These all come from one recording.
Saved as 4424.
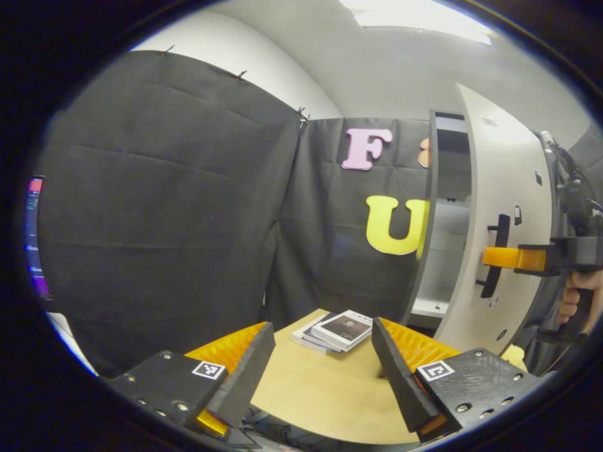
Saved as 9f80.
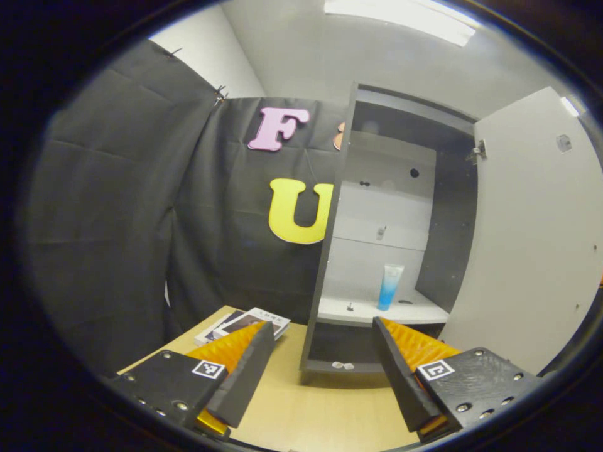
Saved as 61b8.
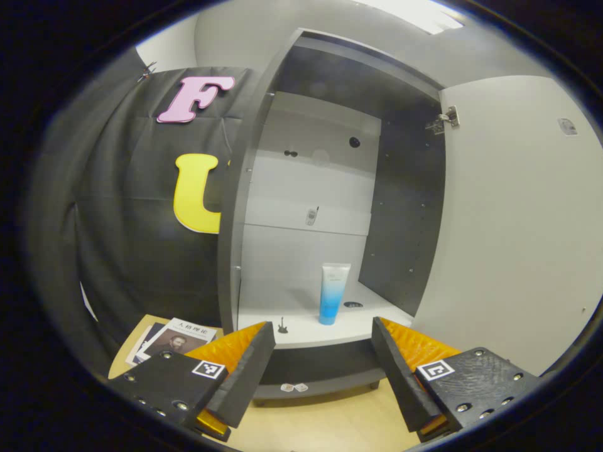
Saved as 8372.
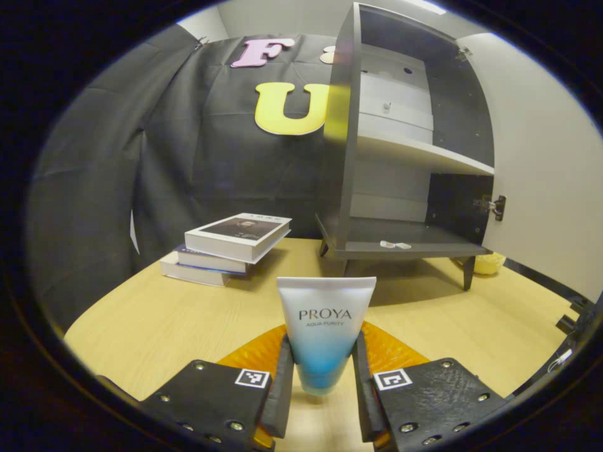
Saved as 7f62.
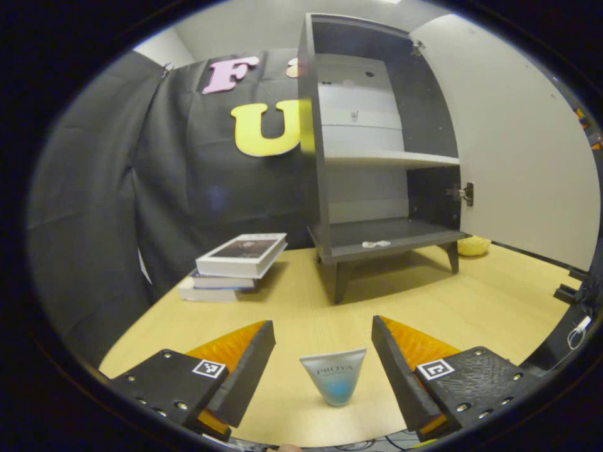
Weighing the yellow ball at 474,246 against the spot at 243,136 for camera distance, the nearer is the yellow ball at 474,246.
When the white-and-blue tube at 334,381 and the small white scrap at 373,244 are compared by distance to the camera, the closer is the white-and-blue tube.
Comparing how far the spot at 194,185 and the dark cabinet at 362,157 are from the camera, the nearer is the dark cabinet at 362,157.
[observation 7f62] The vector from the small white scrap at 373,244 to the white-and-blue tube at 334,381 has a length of 30.1 centimetres.
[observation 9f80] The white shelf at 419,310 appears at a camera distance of 46.2 centimetres.
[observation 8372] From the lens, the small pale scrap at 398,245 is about 30.1 centimetres away.
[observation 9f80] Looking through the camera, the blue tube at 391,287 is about 46.2 centimetres away.
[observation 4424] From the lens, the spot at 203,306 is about 94.1 centimetres away.
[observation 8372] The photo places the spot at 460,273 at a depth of 44.6 centimetres.
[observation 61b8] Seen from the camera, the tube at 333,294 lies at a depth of 35.4 centimetres.
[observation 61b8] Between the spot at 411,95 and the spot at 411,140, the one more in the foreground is the spot at 411,95.
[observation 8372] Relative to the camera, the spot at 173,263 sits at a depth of 37.0 centimetres.
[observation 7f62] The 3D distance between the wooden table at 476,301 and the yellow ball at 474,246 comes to 27.2 centimetres.
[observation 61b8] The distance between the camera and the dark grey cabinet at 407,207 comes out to 47.2 centimetres.
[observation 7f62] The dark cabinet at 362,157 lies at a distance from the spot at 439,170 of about 26.7 centimetres.
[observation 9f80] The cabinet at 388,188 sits 71.4 centimetres from the camera.
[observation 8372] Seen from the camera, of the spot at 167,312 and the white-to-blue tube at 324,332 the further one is the spot at 167,312.
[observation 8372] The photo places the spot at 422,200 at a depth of 54.4 centimetres.
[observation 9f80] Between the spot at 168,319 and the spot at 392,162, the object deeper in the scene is the spot at 168,319.
